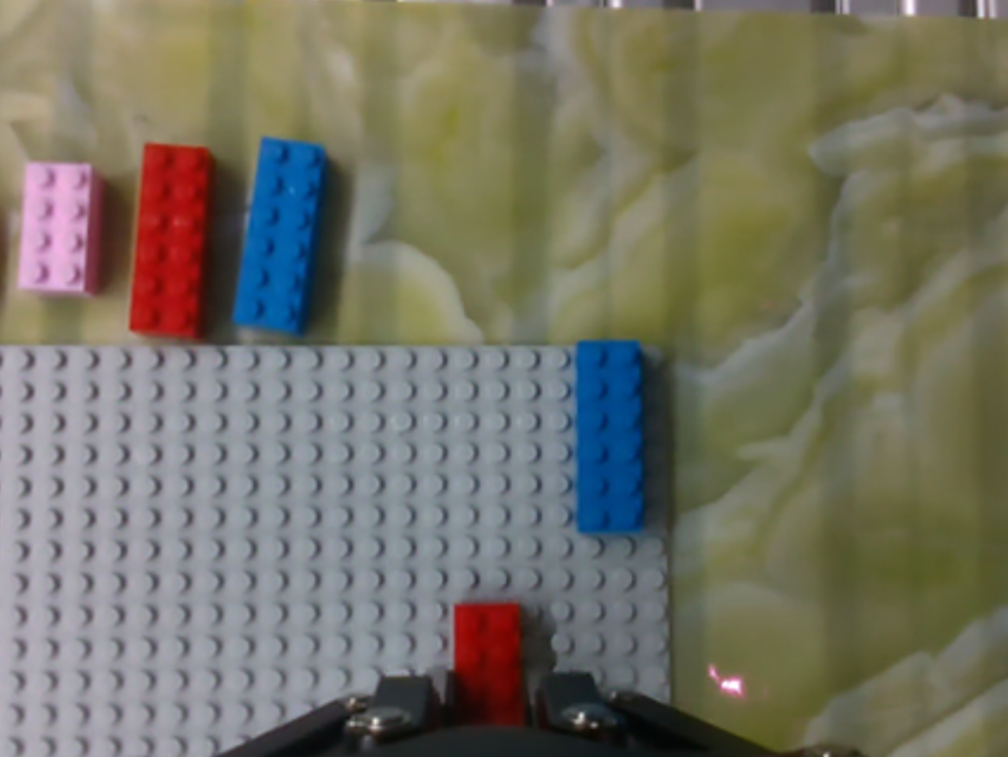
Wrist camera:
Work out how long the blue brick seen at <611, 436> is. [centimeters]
roughly 5 centimeters
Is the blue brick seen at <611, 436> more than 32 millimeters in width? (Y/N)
N
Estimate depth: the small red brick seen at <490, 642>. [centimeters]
roughly 26 centimeters
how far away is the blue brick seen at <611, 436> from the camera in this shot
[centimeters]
roughly 26 centimeters
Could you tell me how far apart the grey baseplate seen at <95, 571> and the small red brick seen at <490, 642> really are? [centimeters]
roughly 10 centimeters
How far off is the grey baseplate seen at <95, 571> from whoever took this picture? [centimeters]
roughly 27 centimeters
